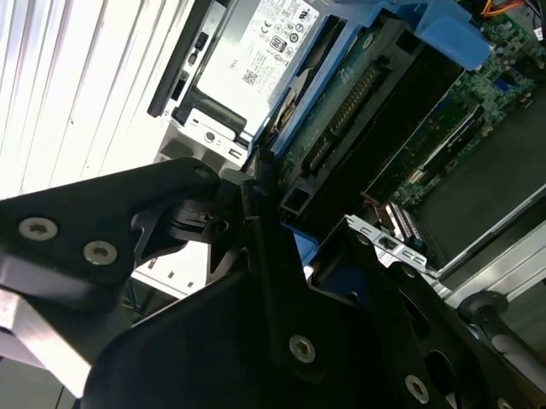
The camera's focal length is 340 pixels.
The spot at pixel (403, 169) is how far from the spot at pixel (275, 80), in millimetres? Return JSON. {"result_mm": 213}
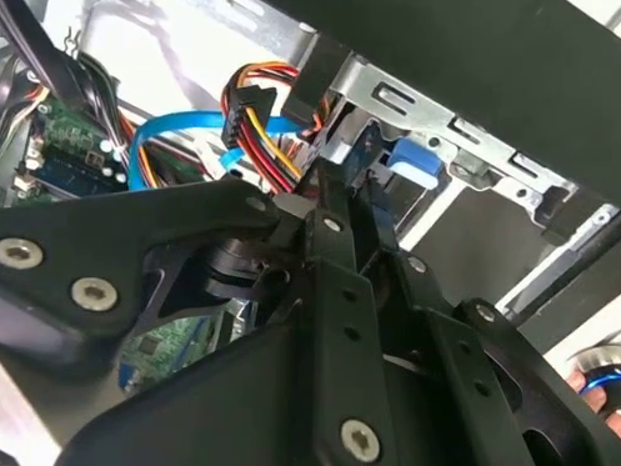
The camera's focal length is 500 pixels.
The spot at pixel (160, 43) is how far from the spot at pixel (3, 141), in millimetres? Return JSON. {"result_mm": 126}
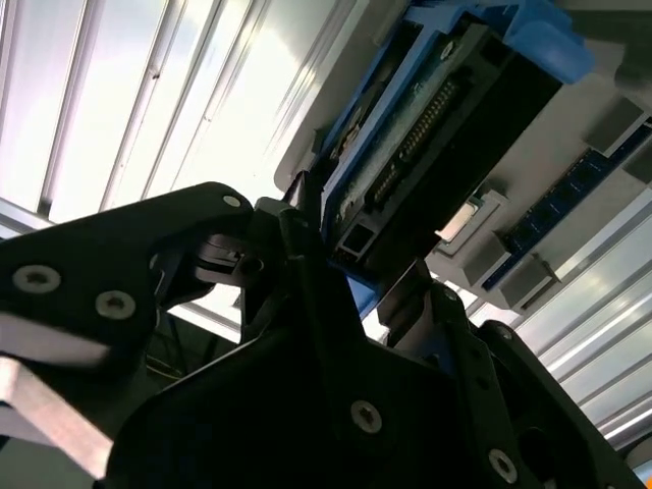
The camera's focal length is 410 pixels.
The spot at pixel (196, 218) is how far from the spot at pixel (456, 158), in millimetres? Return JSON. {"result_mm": 66}
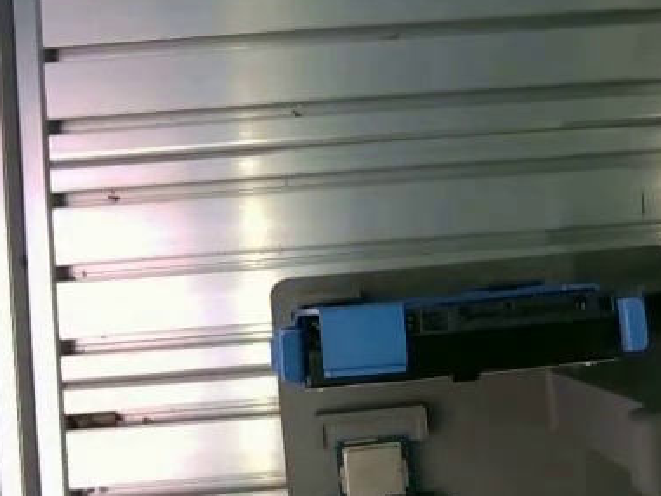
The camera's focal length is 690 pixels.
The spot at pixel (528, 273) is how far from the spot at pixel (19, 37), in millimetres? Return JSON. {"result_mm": 302}
